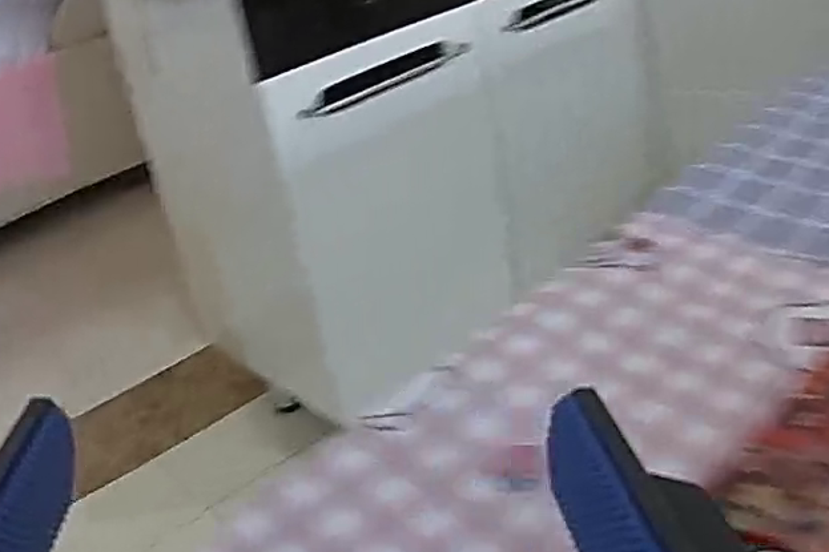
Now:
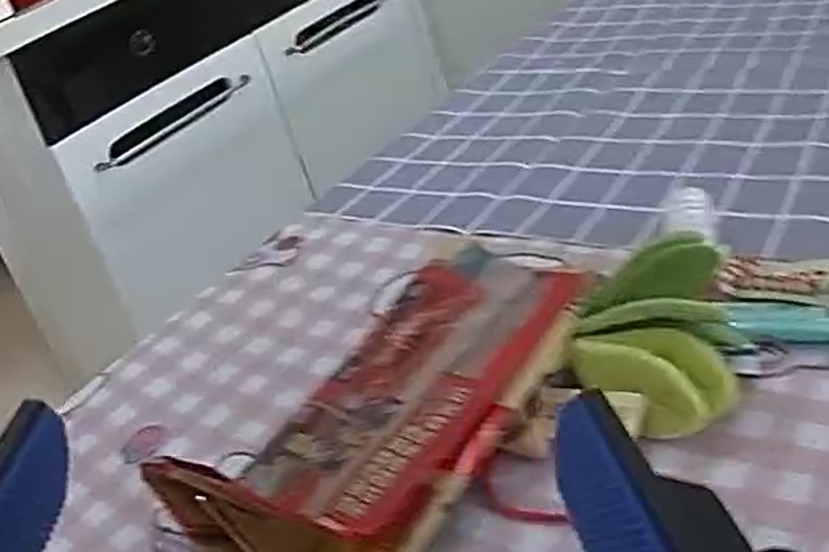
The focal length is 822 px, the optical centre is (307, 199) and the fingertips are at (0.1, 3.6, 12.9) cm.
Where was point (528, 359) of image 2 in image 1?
out of view
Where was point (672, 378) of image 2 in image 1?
out of view
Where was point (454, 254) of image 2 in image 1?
out of view
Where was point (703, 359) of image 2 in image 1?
out of view
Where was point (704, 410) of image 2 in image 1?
out of view
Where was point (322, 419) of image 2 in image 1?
[785, 470]
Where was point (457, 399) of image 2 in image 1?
out of view
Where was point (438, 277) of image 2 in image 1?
out of view
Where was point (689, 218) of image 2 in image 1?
out of view
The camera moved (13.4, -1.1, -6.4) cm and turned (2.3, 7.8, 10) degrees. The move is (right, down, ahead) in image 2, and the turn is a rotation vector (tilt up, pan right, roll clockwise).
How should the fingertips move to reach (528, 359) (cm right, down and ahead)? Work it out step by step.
In image 1: out of view, so can't triangulate
Depth ≈ 28.6 cm
Right of the camera ≈ 8.0 cm
Down from the camera ≈ 5.8 cm
From the fingertips = (right, down, depth) - fingertips = (8.0, 5.8, 28.6) - (0.1, 3.6, 12.9) = (7.9, 2.2, 15.7) cm
Would closing now pinch that exact spot? no
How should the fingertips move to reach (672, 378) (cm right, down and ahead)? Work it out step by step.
In image 1: out of view, so can't triangulate
Depth ≈ 25.0 cm
Right of the camera ≈ 12.2 cm
Down from the camera ≈ 6.0 cm
From the fingertips = (right, down, depth) - fingertips = (12.2, 6.0, 25.0) - (0.1, 3.6, 12.9) = (12.1, 2.4, 12.1) cm
Would closing now pinch that exact spot? no
